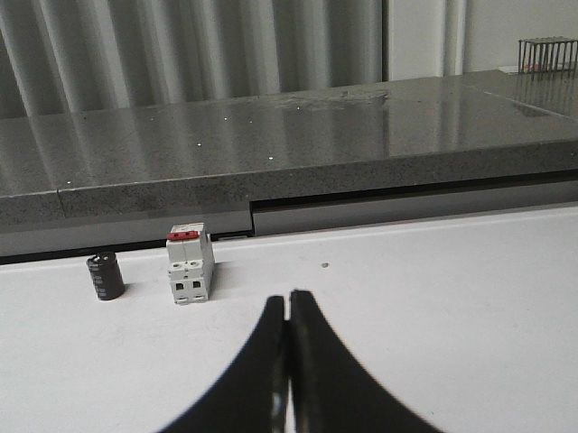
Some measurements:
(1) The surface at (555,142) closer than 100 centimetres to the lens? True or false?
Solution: true
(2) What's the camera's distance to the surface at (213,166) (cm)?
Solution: ~59 centimetres
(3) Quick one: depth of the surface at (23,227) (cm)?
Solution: ~57 centimetres
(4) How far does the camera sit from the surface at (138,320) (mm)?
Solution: ~454 millimetres
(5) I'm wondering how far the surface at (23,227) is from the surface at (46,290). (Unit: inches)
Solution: ~4 inches
